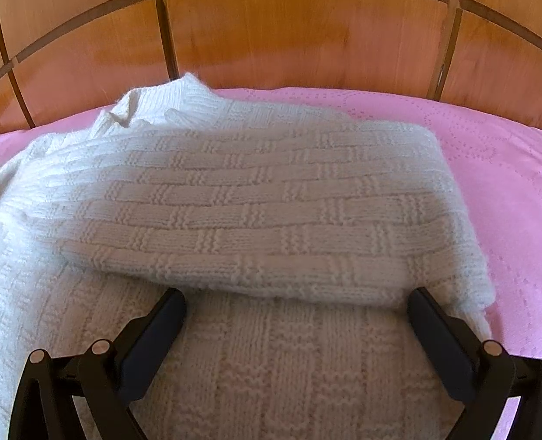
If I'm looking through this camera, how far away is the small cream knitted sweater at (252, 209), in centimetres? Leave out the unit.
12.6
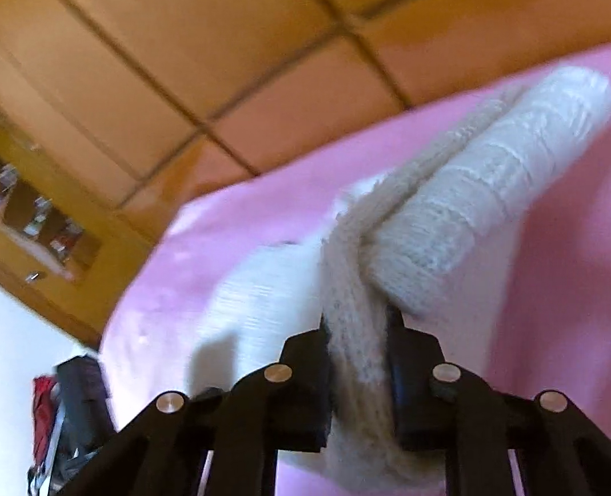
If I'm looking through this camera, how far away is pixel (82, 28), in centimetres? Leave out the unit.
49.3
